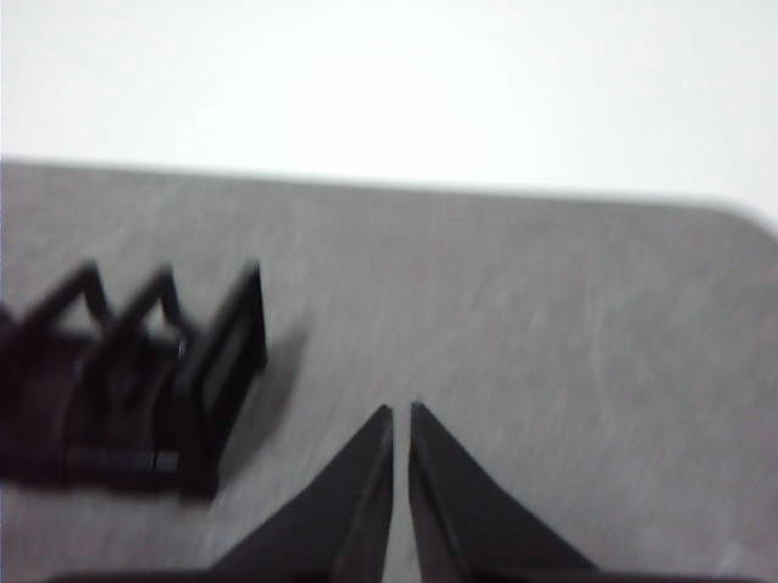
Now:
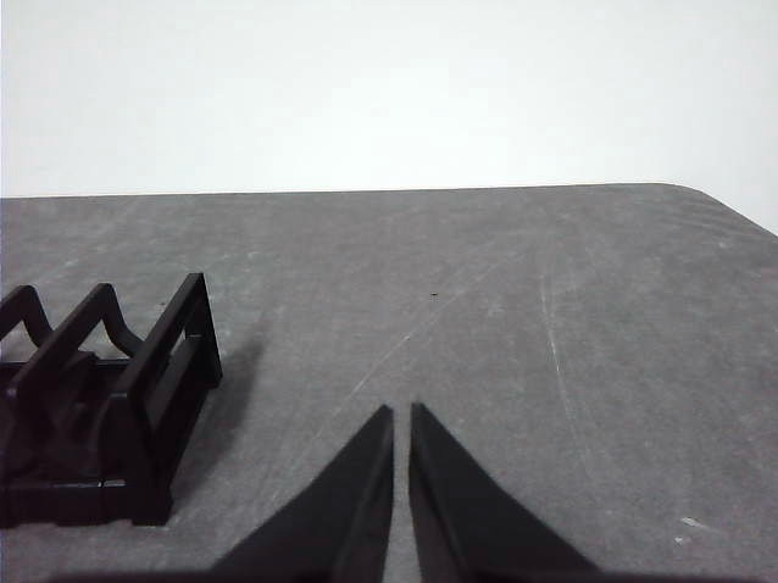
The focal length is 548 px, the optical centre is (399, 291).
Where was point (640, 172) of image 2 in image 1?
[693, 188]
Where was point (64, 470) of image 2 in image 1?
[120, 439]
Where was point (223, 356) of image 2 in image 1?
[269, 341]
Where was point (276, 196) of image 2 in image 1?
[322, 182]
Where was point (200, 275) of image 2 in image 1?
[256, 264]
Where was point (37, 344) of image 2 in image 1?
[98, 318]
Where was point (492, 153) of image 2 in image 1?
[542, 156]
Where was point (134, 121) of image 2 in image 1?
[191, 96]
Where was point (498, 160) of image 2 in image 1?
[548, 164]
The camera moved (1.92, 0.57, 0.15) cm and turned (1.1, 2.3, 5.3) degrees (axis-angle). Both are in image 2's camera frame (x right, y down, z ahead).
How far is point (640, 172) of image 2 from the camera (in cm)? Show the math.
Same point in image 1: (693, 188)
Lens distortion: small
Without the rotation = (693, 188) rotated by (-1.1, -2.3, -5.3) degrees = (654, 176)
Shift in x = 654 − 640 = 14 px
Pixels from centre = 654 − 399 = 255 px
Depth = (focal length × move right − pixels from centre × move ahead) ÷ shift = (548 × 1.92 − 255 × 0.15) ÷ 14 = (1052.16 − 38.25) ÷ 14 = 1013.91 ÷ 14 = 72.4 cm
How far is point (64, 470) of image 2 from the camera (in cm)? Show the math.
Same point in image 1: (120, 439)
Lens distortion: small
Without the rotation = (120, 439) rotated by (-1.1, -2.3, -5.3) degrees = (106, 481)
Shift in x = 106 − 64 = 42 px
Pixels from centre = 106 − 399 = -293 px
Depth = (focal length × move right − pixels from centre × move ahead) ÷ shift = (548 × 1.92 − (-293) × 0.15) ÷ 42 = (1052.16 − (-43.95)) ÷ 42 = 1096.11 ÷ 42 = 26.1 cm
